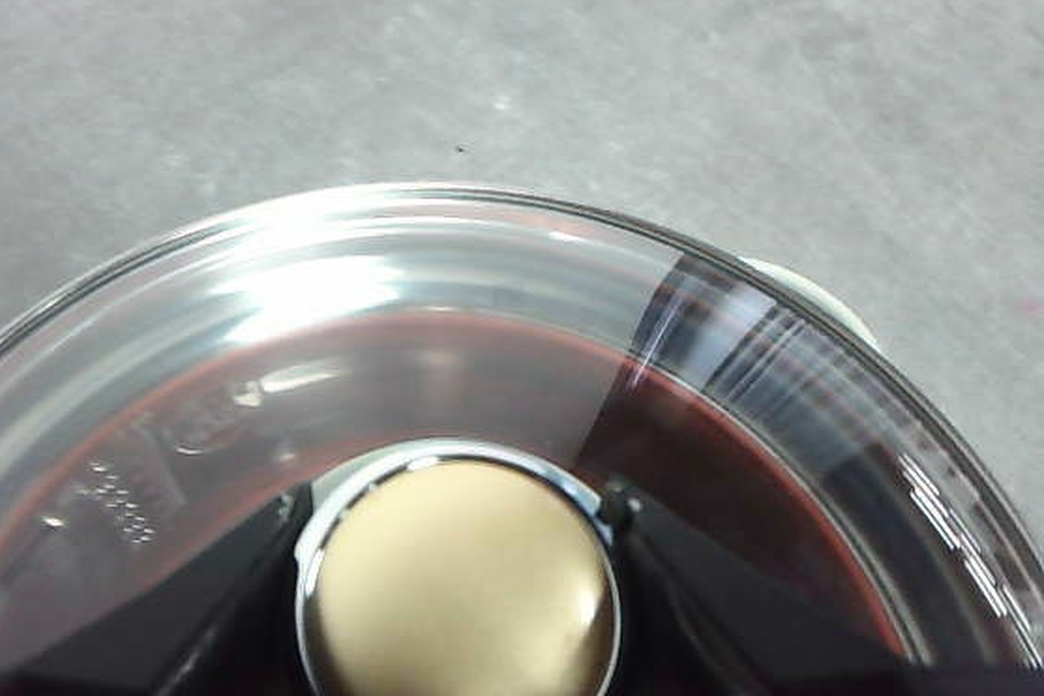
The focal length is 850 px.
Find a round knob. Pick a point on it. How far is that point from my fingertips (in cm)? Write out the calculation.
Where the fingertips would meet: pixel (457, 508), depth ≈ 13.3 cm
Round knob: pixel (463, 608), depth ≈ 10.1 cm
Ahead = object depth - fingertip depth = 10.1 - 13.3 = -3.2 cm
Right of the fingertips ≈ 0.1 cm
Down from the fingertips ≈ 0.5 cm
Straight-line distance = sqrt(ahead^2 + right^2 + down^2) = sqrt((-3.2)^2 + 0.1^2 + 0.5^2) = 3.2 cm
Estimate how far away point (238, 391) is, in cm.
17.7
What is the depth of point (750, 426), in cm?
17.3
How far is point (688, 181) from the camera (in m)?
0.419
